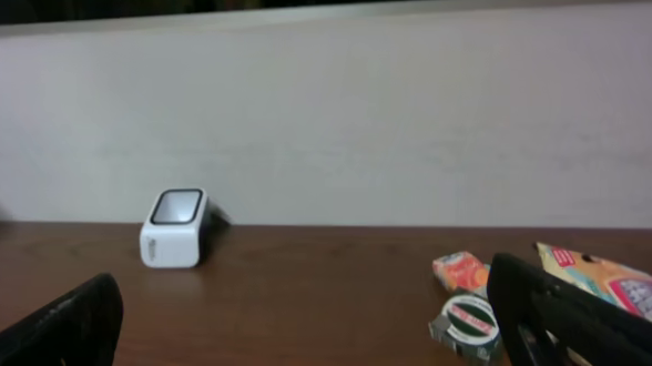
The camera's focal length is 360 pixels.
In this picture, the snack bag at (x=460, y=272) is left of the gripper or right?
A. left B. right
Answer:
B. right
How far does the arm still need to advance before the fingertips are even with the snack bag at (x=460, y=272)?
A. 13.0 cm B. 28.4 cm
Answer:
B. 28.4 cm
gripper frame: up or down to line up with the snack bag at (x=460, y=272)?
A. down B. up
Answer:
A. down
